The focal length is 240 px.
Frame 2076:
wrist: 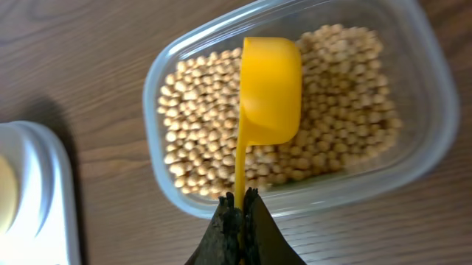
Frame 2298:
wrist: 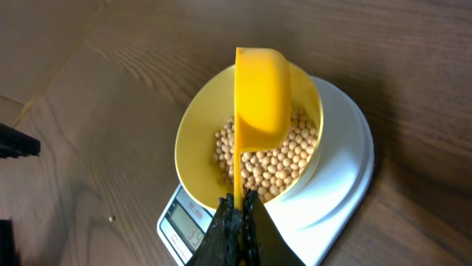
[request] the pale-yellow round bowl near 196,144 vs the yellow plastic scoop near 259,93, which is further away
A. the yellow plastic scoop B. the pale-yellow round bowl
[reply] B
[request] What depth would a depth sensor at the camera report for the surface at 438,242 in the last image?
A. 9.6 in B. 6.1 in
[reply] B
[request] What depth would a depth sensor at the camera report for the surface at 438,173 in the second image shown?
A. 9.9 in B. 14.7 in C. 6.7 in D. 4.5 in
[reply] C
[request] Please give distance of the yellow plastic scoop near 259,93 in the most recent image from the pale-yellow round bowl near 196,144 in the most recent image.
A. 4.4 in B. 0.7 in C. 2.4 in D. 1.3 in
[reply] A
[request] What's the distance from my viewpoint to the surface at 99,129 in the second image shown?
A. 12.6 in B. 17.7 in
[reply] B
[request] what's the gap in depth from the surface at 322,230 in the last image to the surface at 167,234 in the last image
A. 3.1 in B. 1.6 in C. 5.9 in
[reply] A
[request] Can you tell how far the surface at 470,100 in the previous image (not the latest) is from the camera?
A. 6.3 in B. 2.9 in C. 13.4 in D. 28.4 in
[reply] A
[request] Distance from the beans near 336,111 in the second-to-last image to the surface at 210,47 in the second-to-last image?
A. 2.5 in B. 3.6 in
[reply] B
